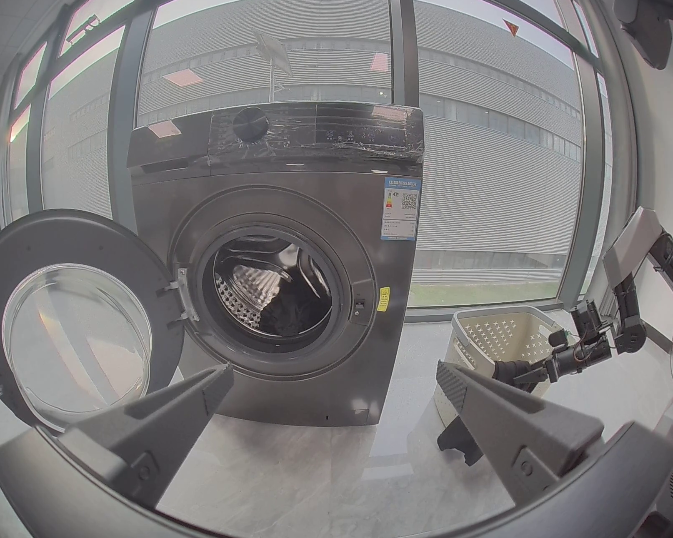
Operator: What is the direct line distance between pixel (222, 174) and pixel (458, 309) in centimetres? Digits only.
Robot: 133.1
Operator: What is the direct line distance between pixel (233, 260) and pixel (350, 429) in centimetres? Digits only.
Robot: 61.4
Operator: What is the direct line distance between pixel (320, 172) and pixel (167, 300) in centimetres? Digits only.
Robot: 39.1
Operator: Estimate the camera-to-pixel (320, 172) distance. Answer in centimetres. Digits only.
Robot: 33.5
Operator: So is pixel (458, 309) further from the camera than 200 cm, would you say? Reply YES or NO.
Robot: NO
